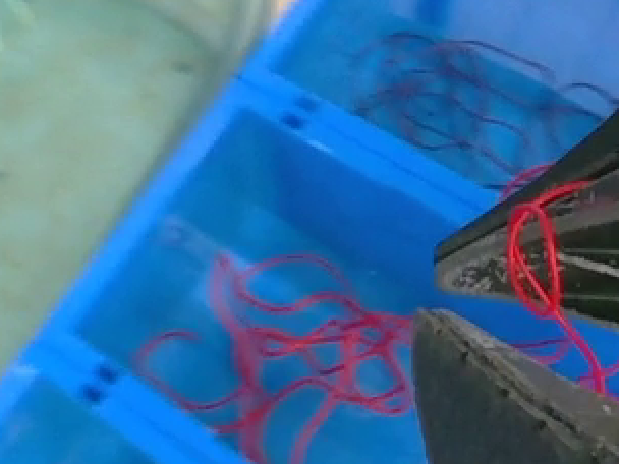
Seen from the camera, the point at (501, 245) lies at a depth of 0.262 metres.
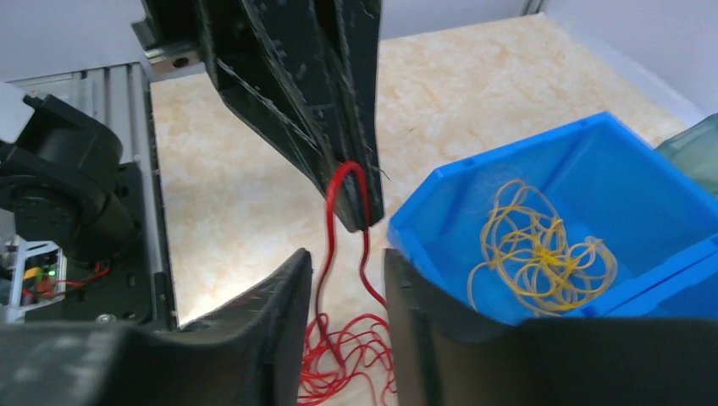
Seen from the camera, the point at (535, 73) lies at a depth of 0.580 metres.
